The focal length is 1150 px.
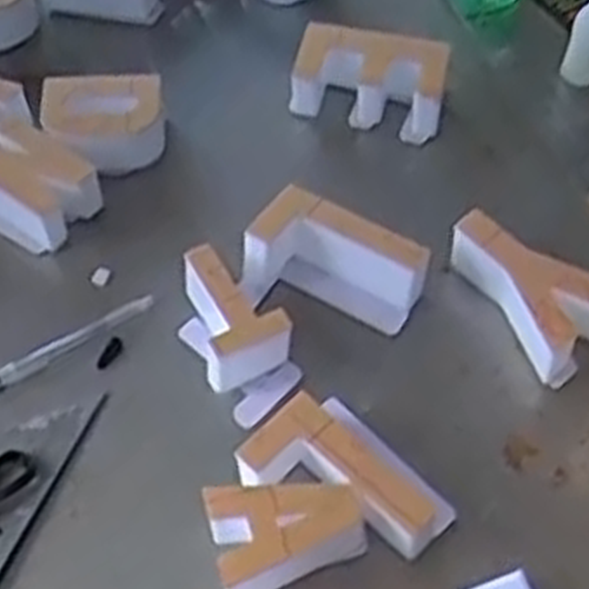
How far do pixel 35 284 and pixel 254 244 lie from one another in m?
0.169

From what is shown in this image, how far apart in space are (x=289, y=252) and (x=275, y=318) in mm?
87

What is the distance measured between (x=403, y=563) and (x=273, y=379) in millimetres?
147

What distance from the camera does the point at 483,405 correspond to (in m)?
0.741

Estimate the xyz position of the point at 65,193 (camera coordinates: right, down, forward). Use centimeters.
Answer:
(-15.8, -7.0, 79.9)

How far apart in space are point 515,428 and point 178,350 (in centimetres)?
22.9

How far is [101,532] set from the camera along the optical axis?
708mm

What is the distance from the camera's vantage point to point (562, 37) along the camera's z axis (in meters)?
0.931

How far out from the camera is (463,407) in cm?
74.4

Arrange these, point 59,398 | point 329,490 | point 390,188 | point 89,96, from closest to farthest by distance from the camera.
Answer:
1. point 329,490
2. point 59,398
3. point 89,96
4. point 390,188

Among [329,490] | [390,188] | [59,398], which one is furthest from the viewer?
[390,188]

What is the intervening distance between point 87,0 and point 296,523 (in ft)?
1.669

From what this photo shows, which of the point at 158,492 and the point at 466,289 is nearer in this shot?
the point at 158,492

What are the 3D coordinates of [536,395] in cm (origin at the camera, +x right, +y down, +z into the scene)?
(15.9, 6.6, 75.2)

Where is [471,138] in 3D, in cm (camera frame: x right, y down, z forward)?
(14.1, -12.4, 89.9)

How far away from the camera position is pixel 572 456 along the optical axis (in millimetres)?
725

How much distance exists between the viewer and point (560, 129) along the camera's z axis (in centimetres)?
87.7

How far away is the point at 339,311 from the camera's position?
793mm

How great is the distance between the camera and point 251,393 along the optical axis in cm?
75.5

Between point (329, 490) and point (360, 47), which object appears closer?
point (329, 490)

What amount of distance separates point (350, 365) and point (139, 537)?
172 mm

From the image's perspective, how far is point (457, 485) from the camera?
71.2cm

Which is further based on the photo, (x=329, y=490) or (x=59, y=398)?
(x=59, y=398)
